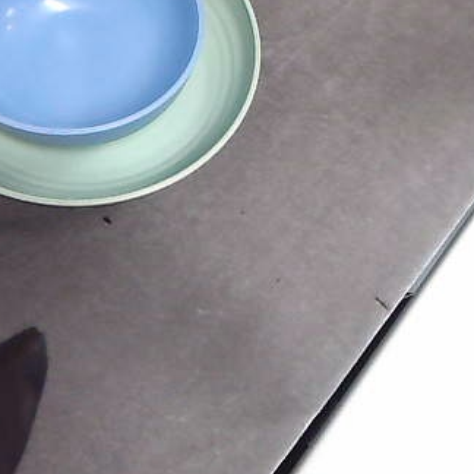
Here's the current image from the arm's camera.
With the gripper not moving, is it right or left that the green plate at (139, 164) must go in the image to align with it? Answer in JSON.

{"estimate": "right"}

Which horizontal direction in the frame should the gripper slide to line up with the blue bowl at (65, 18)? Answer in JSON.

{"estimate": "left"}

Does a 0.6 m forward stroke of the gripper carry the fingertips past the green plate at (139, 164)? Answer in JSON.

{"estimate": true}

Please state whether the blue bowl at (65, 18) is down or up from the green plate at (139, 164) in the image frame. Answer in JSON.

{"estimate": "up"}

